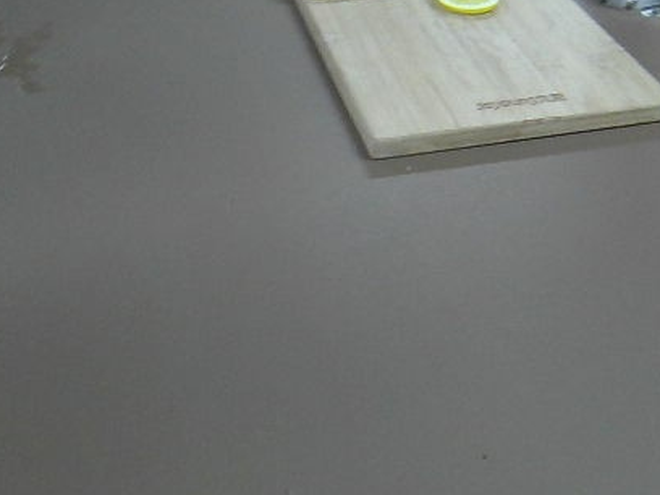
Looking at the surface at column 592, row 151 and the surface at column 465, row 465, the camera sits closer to the surface at column 465, row 465.
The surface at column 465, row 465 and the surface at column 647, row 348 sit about 133 mm from each other.
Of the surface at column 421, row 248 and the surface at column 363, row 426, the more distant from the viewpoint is the surface at column 421, row 248.
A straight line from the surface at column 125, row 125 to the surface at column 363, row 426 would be 301 mm long.
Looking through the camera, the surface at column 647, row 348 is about 405 mm away.
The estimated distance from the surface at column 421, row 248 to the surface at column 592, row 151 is 171 mm.
